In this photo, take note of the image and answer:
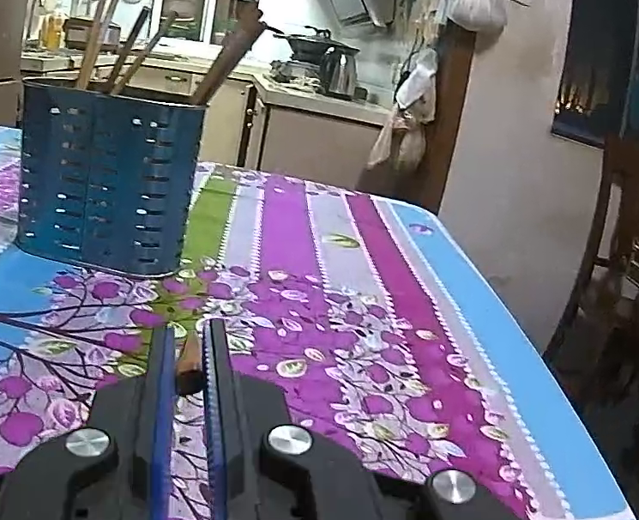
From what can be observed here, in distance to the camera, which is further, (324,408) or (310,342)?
(310,342)

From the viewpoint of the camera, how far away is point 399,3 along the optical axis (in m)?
2.185

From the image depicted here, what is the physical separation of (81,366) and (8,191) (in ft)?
1.062

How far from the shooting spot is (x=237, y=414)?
0.302 feet

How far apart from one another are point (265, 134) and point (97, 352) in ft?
5.169

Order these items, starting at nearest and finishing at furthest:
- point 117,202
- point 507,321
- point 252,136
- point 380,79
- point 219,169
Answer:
point 117,202
point 507,321
point 219,169
point 252,136
point 380,79

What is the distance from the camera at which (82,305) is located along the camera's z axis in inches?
13.45

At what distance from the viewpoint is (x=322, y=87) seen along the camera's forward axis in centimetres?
214.0

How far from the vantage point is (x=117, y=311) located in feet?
1.138

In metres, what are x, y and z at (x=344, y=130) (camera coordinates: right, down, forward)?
(0.096, -0.449, 1.810)

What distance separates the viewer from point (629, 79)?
1725 millimetres

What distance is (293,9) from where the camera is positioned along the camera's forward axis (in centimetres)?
337.5

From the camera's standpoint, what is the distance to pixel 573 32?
1572 mm

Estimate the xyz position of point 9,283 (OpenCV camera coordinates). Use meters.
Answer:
(-0.223, 0.021, 0.336)

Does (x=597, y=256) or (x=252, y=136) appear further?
(x=252, y=136)

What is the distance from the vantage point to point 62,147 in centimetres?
35.8

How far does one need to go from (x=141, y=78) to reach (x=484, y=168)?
228.2 cm

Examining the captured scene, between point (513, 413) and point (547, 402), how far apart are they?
4.3cm

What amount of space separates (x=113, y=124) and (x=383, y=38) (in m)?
2.296

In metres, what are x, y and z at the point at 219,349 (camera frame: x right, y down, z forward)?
(-0.022, 0.020, 0.114)

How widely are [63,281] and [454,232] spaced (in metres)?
1.495

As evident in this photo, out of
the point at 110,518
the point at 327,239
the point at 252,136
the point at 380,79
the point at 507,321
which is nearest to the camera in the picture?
the point at 110,518

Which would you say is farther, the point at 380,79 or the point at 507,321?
the point at 380,79
